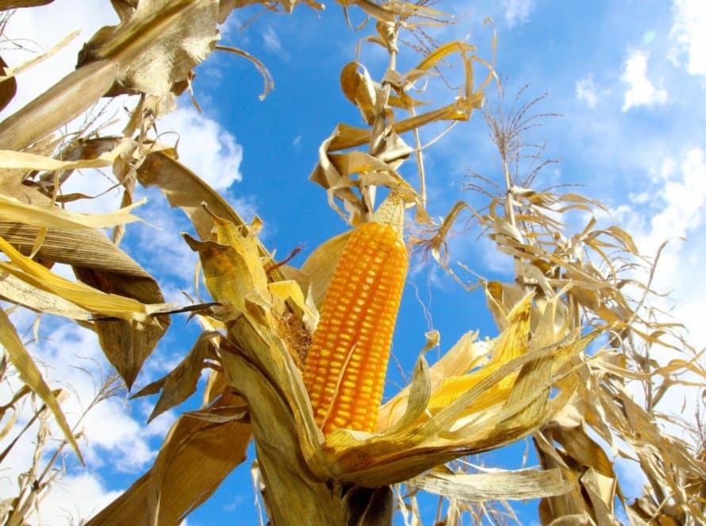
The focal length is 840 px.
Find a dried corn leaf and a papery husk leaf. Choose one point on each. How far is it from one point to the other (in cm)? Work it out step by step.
Dried corn leaf: at (494, 485), depth ≈ 70.1 cm
Papery husk leaf: at (439, 432), depth ≈ 66.8 cm
Gap in the image plane ≈ 7.1 cm
Depth gap = 70.1 − 66.8 = 3.3 cm
Total distance = √(gap in the image plane² + depth gap²) = √(7.1² + 3.3²) = 7.8 cm
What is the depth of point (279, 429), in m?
0.68
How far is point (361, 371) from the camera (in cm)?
74.4
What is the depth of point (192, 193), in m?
0.87
